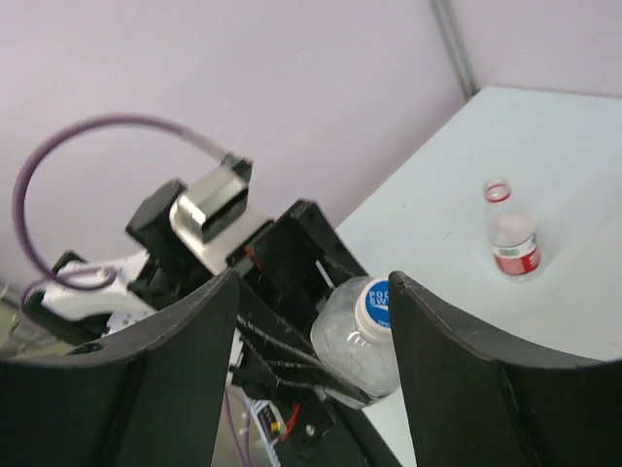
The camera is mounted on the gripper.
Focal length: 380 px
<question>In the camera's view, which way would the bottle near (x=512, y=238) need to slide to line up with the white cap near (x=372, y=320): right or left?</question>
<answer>left</answer>
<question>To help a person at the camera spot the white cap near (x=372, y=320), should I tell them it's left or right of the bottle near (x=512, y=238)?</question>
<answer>left</answer>
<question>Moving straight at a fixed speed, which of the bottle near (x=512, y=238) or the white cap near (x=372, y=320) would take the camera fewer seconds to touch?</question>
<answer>the white cap</answer>
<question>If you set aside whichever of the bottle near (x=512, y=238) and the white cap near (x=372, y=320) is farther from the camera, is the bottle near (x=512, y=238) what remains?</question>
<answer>no</answer>
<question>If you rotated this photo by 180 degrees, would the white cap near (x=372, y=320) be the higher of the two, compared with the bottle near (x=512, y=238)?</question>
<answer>yes</answer>
